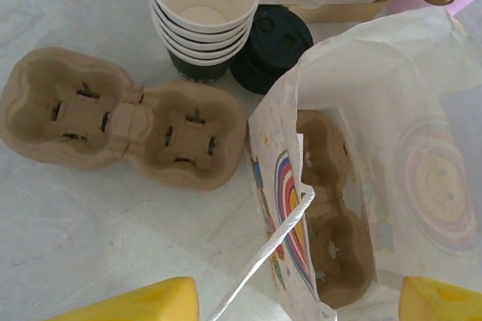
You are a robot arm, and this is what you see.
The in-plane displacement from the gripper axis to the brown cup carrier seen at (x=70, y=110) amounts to 0.228 m to the left and 0.052 m down.
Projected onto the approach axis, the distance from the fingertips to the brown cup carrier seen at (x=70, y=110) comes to 0.291 m.
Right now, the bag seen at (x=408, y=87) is 0.245 m from the gripper tips.
